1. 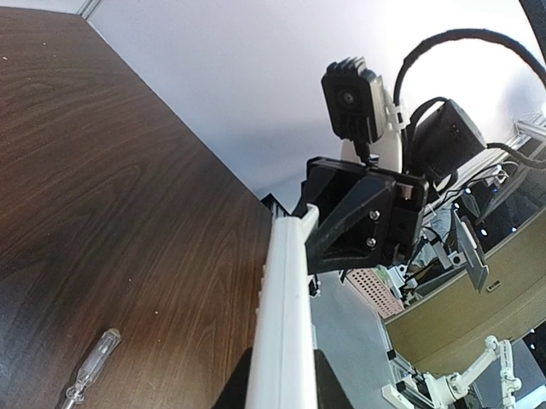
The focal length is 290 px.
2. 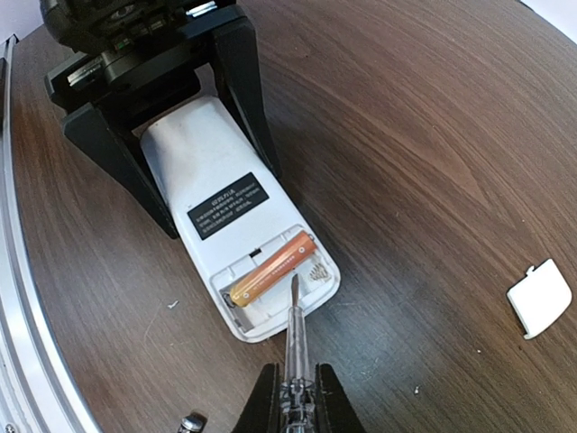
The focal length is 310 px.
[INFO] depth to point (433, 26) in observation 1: 53.5cm
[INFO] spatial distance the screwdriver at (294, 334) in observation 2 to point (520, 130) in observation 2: 23.7cm
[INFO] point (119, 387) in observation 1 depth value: 17.7cm
